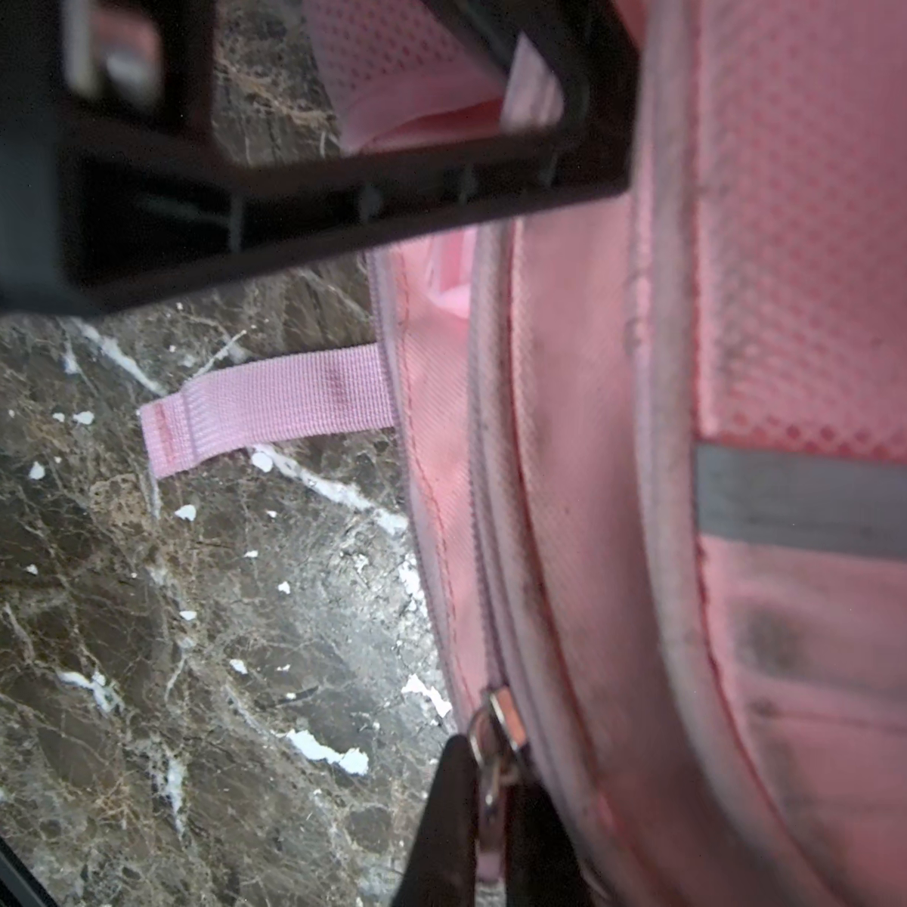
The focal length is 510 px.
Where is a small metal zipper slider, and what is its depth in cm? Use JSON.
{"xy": [503, 779], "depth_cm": 8.3}
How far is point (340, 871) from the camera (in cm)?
18.0
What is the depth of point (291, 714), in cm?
18.0
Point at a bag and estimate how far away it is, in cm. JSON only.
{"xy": [806, 407], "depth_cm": 5.4}
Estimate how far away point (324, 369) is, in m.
0.169
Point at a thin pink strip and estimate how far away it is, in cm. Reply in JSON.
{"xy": [302, 394], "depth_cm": 17.1}
